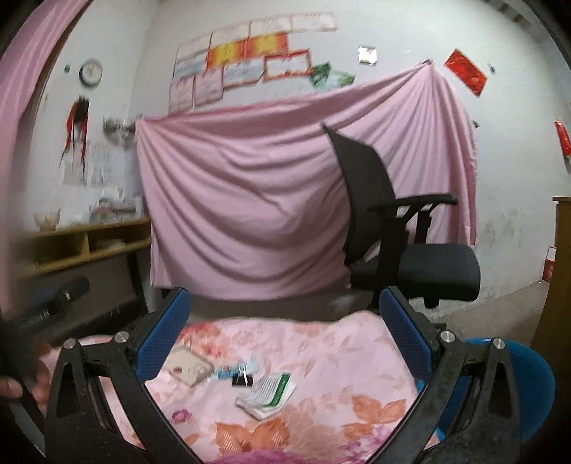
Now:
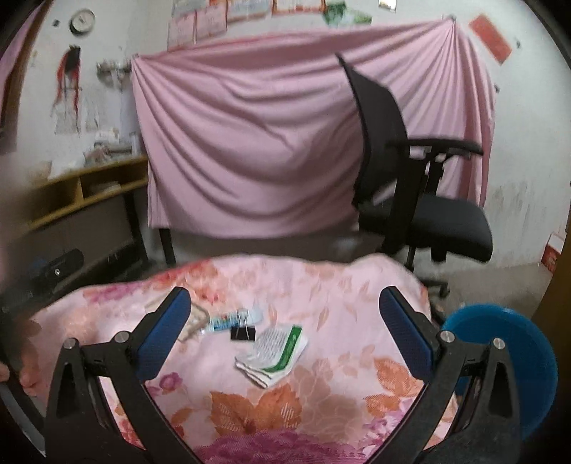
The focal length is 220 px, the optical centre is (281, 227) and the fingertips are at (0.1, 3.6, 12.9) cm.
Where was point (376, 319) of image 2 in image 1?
[355, 364]
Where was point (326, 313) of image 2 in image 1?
[312, 363]
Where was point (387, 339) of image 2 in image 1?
[362, 380]
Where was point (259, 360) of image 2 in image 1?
[255, 400]
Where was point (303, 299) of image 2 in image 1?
[292, 353]
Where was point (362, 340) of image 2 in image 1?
[342, 382]
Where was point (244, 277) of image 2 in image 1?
[243, 336]
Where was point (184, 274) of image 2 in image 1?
[190, 333]
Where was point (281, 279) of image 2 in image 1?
[275, 337]
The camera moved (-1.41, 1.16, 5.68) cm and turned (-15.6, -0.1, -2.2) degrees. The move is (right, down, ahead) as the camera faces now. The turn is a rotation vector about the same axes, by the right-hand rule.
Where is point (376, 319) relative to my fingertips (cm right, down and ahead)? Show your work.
Match in image 1: (355, 364)
Lens distortion: large, but it has little effect on this depth
With the camera's turn undone = (355, 364) rotated by (15.6, 0.1, 2.2) degrees = (343, 294)
Disparity in x = 343 - 376 = -33 px
Pixels from centre = 343 - 281 = 62 px
Depth = (focal length * move right - pixels from centre * move ahead) / disparity = (220 * (-1.41) - 62 * 5.68) / (-33) = (-310.2 - 352.16) / (-33) = -662.36 / (-33) = 20.1 cm
Right of the camera ≈ 10.0 cm
Down from the camera ≈ 9.7 cm
Offset = (right, down, depth) - fingertips = (10.0, 9.7, 20.1) - (0.1, 3.6, 12.9) = (9.9, 6.1, 7.2) cm
Is that point where the fingertips would close? no
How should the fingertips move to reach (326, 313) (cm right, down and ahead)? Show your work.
Match in image 1: (312, 363)
Lens distortion: large, but it has little effect on this depth
With the camera's turn undone = (312, 363) rotated by (15.6, 0.1, 2.2) degrees = (305, 292)
Disparity in x = 305 - 326 = -21 px
Pixels from centre = 305 - 281 = 24 px
Depth = (focal length * move right - pixels from centre * move ahead) / disparity = (220 * (-1.41) - 24 * 5.68) / (-21) = (-310.2 - 136.32) / (-21) = -446.52 / (-21) = 21.3 cm
Right of the camera ≈ 4.7 cm
Down from the camera ≈ 8.9 cm
Offset = (right, down, depth) - fingertips = (4.7, 8.9, 21.3) - (0.1, 3.6, 12.9) = (4.6, 5.3, 8.4) cm
Is that point where the fingertips would close? no
